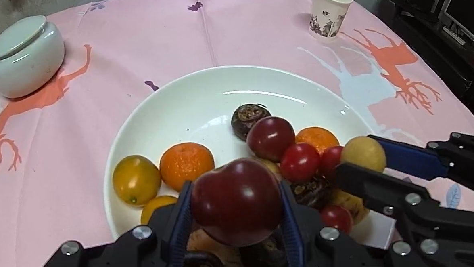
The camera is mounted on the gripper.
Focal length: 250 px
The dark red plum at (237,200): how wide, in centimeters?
Roughly 3.8 cm.

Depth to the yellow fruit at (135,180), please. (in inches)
Roughly 6.4 in.

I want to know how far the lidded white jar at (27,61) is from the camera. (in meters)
It's roughly 0.241 m from the lens.

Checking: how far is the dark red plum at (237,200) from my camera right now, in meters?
About 0.094 m from the camera.

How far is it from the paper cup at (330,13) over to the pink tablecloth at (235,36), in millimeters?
Estimated: 162 mm.

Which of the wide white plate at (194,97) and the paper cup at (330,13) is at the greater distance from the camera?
The paper cup sits farther back.

